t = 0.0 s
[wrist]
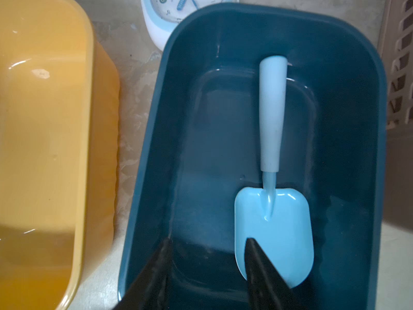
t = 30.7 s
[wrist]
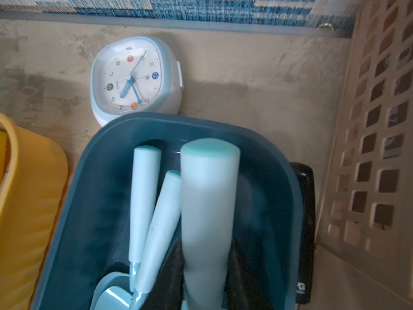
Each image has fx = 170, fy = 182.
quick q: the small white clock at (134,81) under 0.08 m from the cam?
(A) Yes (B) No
B
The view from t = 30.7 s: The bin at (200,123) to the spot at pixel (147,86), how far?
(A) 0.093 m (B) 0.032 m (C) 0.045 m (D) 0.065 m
A
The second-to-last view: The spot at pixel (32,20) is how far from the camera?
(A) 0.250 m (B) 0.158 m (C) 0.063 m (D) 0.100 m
B
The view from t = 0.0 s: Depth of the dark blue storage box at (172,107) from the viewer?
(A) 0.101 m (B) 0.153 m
B
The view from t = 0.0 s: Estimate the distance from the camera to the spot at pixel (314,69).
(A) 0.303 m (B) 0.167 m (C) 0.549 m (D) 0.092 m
B
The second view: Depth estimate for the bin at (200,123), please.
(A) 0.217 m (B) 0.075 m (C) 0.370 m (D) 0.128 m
D
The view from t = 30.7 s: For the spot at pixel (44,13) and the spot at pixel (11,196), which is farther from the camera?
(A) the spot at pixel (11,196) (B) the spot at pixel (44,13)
B
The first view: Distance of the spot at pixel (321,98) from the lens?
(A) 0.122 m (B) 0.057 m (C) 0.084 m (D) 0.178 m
D
